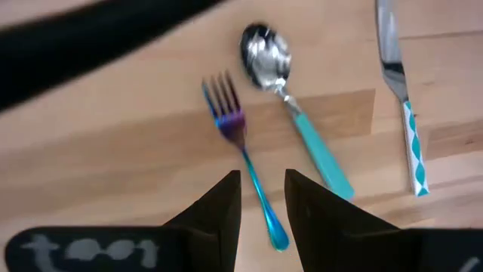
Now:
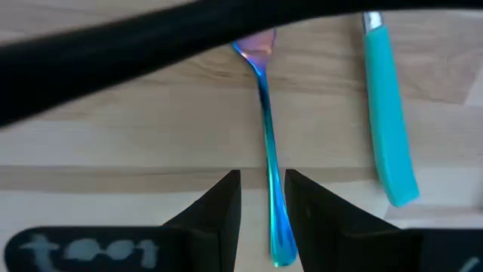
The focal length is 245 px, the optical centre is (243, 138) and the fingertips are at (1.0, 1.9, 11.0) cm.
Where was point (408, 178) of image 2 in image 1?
[344, 181]
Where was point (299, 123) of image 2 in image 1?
[270, 166]
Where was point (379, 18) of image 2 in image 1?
[297, 105]
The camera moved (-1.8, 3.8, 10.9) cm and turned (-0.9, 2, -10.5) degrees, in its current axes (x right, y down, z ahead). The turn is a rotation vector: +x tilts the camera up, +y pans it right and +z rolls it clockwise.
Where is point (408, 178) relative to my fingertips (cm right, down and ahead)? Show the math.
In image 1: (344, 181)
Lens distortion: small
Without the rotation = (344, 181) rotated by (0.9, -2, 10.5) degrees = (325, 193)
Disparity in x = 325 - 408 = -83 px
Pixels from centre = 325 - 243 = 82 px
Depth = (focal length * move right - pixels from centre * move ahead) / disparity = (245 * (-1.8) - 82 * 10.9) / (-83) = (-441 - 893.8) / (-83) = -1334.8 / (-83) = 16.1 cm
Right of the camera ≈ 11.0 cm
Down from the camera ≈ 2.7 cm
Offset = (right, down, depth) - fingertips = (11.0, 2.7, 16.1) - (1.0, 1.9, 11.0) = (10.0, 0.8, 5.1) cm
Between the fingers? no
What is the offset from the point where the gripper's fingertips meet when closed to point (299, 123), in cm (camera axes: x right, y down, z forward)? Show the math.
In image 1: (270, 166)
Lens distortion: small
Without the rotation = (270, 166) rotated by (0.9, -2, 10.5) degrees = (256, 166)
Disparity in x = 256 - 299 = -43 px
Pixels from centre = 256 - 243 = 13 px
Depth = (focal length * move right - pixels from centre * move ahead) / disparity = (245 * (-1.8) - 13 * 10.9) / (-43) = (-441 - 141.7) / (-43) = -582.7 / (-43) = 13.6 cm
Right of the camera = (x - centre x) * depth / focal length = (299 - 243) * 13.6 / 245 = 3.1 cm
Down from the camera = (y - centre y) * depth / focal length = (123 - 138) * 13.6 / 245 = -0.8 cm
Offset = (right, down, depth) - fingertips = (3.1, -0.8, 13.6) - (1.0, 1.9, 11.0) = (2.1, -2.7, 2.6) cm
Between the fingers? no
